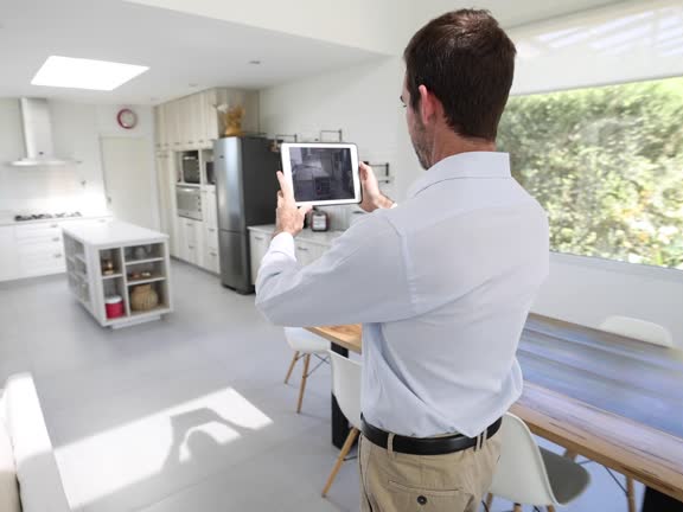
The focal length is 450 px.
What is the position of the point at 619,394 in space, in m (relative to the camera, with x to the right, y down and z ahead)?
(0.91, 0.45, 1.48)

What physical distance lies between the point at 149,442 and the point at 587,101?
345 centimetres

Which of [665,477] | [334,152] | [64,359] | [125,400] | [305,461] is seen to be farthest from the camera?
[64,359]

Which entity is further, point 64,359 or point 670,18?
point 64,359

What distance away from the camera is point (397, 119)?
3.93m

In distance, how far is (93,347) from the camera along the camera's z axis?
377cm

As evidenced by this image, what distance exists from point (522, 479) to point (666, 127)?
247cm

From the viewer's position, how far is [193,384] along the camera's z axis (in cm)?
310

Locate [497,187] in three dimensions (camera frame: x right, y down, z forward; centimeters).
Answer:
(28, -12, 81)

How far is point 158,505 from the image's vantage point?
2.02 meters

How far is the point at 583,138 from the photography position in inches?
123

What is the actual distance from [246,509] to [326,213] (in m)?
3.26

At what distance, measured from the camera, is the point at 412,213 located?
2.45 ft

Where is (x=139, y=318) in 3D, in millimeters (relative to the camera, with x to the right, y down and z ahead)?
(-1929, 594, 4303)

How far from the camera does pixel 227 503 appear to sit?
202cm

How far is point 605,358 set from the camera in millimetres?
1737

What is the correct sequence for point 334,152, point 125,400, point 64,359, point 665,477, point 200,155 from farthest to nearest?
point 200,155
point 64,359
point 125,400
point 334,152
point 665,477

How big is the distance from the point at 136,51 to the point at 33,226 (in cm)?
347

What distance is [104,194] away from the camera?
674cm

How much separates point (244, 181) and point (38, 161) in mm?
3007

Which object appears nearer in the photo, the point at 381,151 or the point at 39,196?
the point at 381,151

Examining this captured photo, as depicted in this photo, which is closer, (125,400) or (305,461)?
(305,461)

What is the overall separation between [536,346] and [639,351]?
15.4 inches
